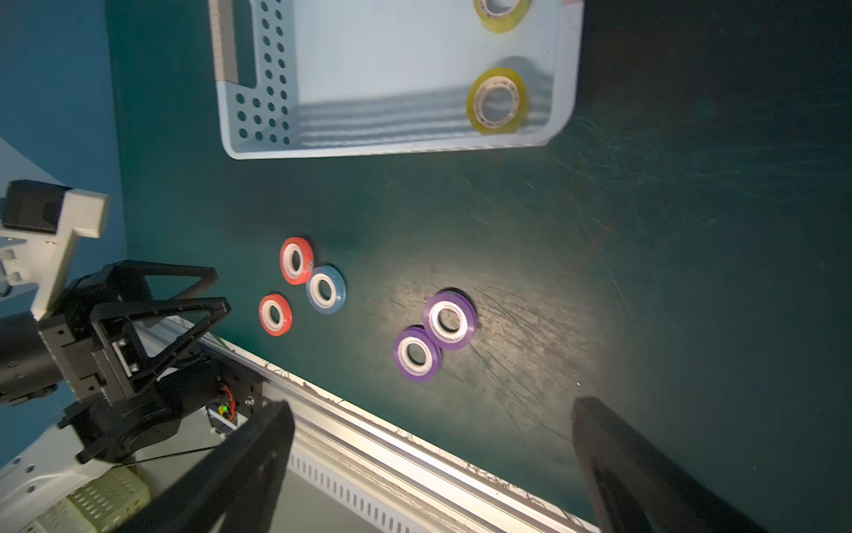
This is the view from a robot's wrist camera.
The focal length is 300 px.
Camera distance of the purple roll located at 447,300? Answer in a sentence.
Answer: The purple roll located at 447,300 sits about 29.0 centimeters away.
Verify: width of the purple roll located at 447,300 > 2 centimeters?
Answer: Yes.
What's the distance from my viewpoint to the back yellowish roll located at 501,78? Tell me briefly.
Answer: Approximately 23.2 centimeters.
